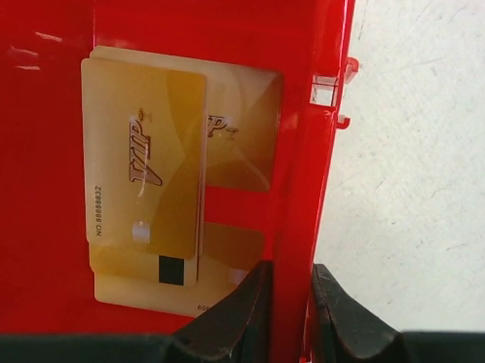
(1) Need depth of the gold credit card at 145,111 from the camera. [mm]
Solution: ~164 mm.
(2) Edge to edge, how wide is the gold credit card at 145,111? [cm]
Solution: ~5.3 cm.
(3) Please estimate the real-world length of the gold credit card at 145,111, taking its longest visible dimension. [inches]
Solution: ~3.3 in.
